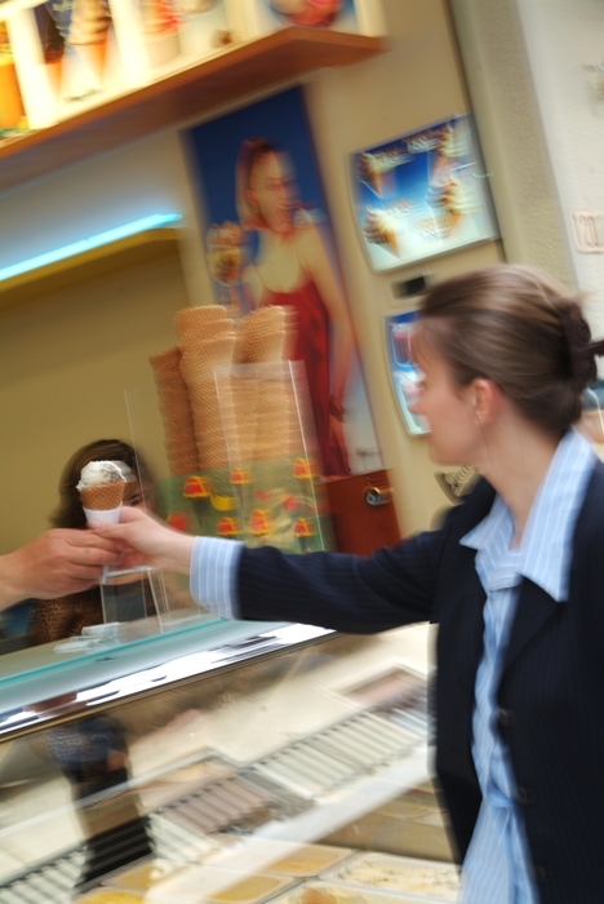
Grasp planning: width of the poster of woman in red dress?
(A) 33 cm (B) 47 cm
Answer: A
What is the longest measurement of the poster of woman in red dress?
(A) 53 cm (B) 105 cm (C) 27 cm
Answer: B
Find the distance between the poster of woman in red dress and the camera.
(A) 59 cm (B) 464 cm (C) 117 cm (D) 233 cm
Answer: B
